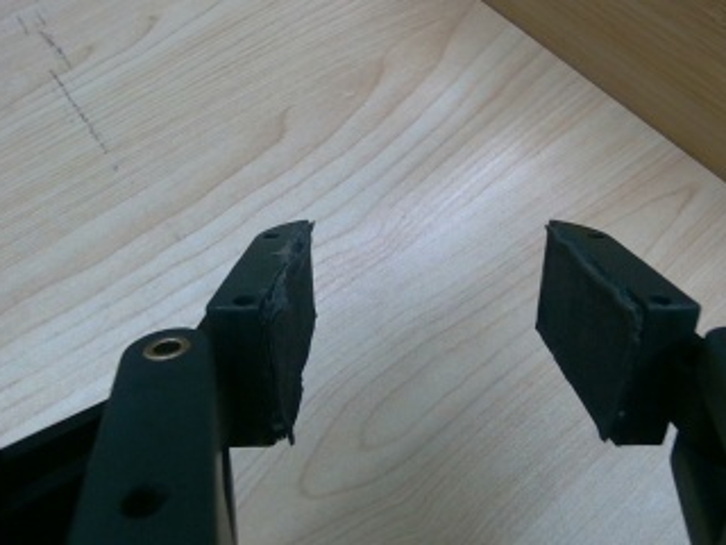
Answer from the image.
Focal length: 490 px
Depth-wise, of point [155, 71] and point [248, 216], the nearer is point [248, 216].
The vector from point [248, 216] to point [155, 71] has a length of 3.8 in.
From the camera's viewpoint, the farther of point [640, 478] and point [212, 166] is point [212, 166].
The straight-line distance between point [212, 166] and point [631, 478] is 7.2 in.
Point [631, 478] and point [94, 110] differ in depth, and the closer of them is point [631, 478].
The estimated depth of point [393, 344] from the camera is 6.3 in.
